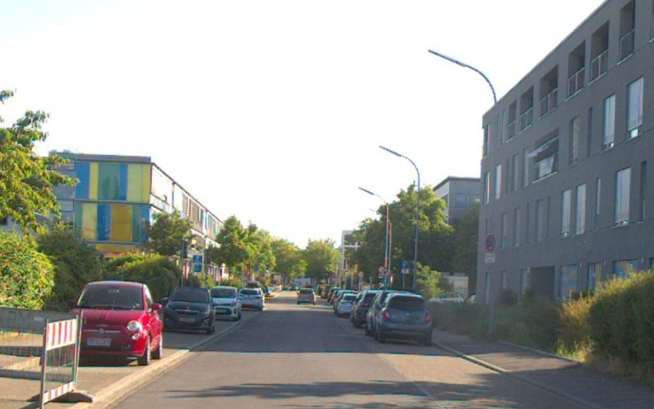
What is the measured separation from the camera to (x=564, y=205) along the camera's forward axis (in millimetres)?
71042

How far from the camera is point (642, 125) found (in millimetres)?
55376

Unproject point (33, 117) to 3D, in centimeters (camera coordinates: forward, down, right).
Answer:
(2933, -188, -664)

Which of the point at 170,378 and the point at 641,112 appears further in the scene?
the point at 641,112

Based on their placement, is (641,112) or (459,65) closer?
(459,65)

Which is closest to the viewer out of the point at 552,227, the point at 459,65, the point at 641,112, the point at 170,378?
the point at 170,378

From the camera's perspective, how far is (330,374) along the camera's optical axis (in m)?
23.1

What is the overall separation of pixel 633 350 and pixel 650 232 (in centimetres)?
2932

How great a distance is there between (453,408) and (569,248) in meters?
52.9

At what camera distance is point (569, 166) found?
231ft

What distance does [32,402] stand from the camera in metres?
16.2

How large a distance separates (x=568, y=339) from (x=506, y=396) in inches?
598

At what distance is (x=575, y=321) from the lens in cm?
3420

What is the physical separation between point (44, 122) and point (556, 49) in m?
49.7

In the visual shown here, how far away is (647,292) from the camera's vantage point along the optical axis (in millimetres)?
24074

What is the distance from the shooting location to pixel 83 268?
36.4 m

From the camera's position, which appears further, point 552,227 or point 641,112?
point 552,227

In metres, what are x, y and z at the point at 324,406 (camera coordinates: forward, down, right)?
(17.02, 2.55, -0.03)

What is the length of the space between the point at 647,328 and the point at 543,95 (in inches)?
2271

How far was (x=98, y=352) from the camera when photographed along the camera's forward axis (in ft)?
76.8

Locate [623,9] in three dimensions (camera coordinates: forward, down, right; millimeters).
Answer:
(60086, -8554, 13695)

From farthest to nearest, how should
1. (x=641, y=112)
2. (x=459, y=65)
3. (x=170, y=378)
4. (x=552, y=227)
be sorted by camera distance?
(x=552, y=227) → (x=641, y=112) → (x=459, y=65) → (x=170, y=378)

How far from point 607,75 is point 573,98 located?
7.46 meters
